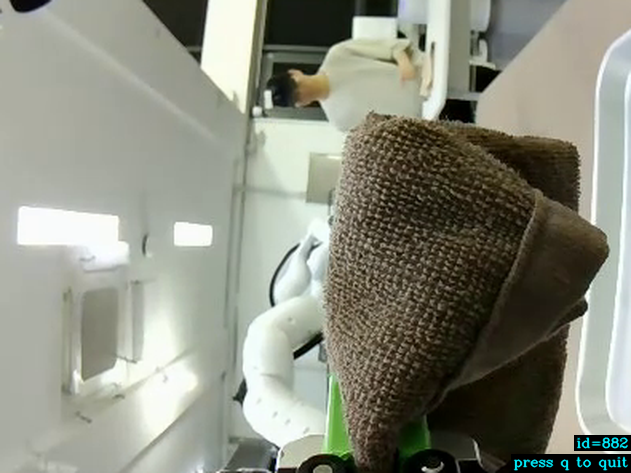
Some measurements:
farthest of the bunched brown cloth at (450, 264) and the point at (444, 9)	the point at (444, 9)
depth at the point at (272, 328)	1.34 m
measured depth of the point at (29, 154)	2.50 m
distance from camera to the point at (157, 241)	4.06 m
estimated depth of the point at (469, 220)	0.11 m
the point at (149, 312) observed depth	3.92 m
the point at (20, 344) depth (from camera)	2.45 m
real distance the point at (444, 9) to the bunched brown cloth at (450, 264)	2.07 m
